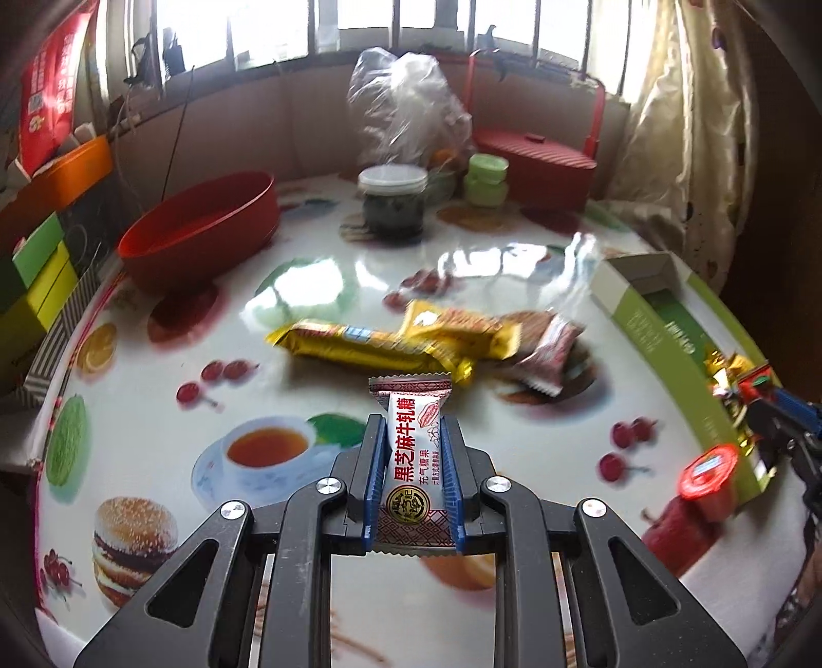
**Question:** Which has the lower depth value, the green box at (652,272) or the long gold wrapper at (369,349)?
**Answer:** The long gold wrapper.

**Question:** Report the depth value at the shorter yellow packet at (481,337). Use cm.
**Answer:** About 20.0 centimeters.

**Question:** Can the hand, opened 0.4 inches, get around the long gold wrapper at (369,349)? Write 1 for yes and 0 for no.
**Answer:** 0

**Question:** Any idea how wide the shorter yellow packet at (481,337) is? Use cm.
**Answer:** About 2.6 centimeters.

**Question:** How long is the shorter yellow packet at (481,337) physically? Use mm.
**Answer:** About 82 millimeters.

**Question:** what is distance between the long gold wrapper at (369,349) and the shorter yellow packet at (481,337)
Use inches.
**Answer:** About 2.8 inches.

